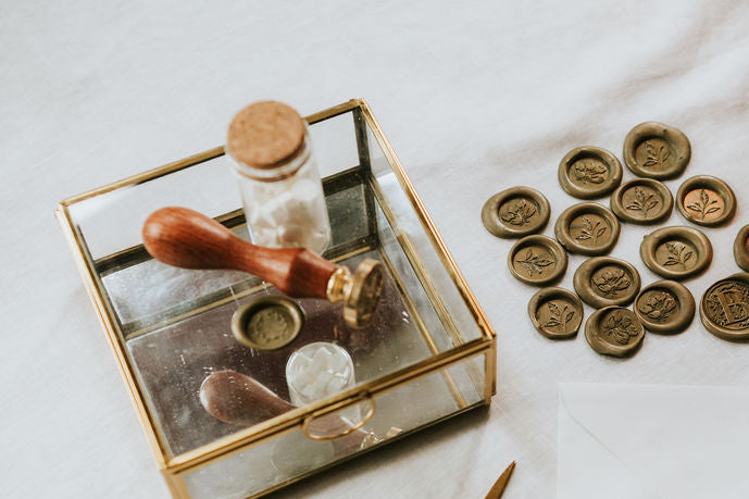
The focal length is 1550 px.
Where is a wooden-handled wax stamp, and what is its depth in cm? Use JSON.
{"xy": [263, 262], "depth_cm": 57.0}
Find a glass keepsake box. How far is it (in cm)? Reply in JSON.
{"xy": [247, 377], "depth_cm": 60.0}
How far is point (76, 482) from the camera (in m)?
0.62
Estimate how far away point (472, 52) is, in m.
0.72
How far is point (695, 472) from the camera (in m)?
0.62
